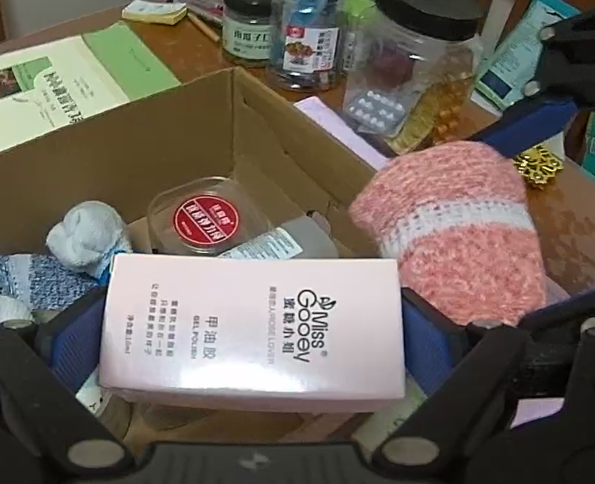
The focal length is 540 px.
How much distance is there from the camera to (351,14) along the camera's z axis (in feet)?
1.589

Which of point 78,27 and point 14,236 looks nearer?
point 14,236

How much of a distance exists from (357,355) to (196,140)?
26.6 centimetres

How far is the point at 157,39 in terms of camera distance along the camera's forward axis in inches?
21.81

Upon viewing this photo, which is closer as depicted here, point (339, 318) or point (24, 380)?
point (24, 380)

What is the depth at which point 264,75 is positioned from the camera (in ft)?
1.759

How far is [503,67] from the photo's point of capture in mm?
901

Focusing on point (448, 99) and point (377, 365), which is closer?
point (377, 365)

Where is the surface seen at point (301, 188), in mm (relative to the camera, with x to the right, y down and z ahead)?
(3, -35, 351)

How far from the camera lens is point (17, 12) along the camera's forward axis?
1.048 m

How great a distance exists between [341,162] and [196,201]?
101 mm

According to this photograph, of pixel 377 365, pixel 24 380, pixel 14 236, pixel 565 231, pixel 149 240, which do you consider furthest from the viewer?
pixel 565 231

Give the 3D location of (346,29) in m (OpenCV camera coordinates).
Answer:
(0.049, -0.201, 0.481)

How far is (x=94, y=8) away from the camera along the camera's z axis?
1178mm

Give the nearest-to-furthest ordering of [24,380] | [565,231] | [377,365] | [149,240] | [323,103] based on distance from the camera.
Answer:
[24,380] → [377,365] → [149,240] → [565,231] → [323,103]

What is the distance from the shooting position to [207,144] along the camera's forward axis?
37.1cm

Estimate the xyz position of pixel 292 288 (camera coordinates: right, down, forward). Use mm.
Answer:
(-1, 11, 132)

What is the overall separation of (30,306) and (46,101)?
0.234 meters

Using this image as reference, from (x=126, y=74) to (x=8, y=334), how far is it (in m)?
0.428

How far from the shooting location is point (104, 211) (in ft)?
0.967

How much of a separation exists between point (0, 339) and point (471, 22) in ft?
1.273

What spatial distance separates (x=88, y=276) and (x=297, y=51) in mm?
293

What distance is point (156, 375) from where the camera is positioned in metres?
0.122
